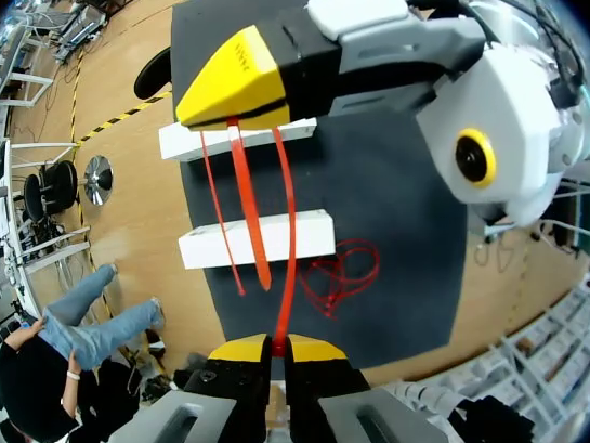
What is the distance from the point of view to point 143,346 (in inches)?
50.77

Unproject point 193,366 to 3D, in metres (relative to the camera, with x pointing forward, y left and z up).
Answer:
(1.490, 0.835, -1.199)

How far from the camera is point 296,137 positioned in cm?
43.5

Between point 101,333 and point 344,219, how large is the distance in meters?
1.340

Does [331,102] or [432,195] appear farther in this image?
[432,195]

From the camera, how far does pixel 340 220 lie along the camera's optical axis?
49.2cm

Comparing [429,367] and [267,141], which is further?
[429,367]

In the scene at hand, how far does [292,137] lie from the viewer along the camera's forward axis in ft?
1.407

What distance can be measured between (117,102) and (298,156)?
162.0 centimetres

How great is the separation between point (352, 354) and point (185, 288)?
1.208 m

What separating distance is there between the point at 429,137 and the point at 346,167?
1.204ft

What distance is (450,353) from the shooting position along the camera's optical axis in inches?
55.76

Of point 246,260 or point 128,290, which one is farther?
point 128,290

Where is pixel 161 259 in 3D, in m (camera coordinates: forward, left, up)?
(1.328, 0.883, -0.242)

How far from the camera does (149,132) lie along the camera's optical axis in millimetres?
1179

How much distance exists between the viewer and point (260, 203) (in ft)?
1.591

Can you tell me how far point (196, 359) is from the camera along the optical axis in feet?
4.828

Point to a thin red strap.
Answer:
(291, 249)
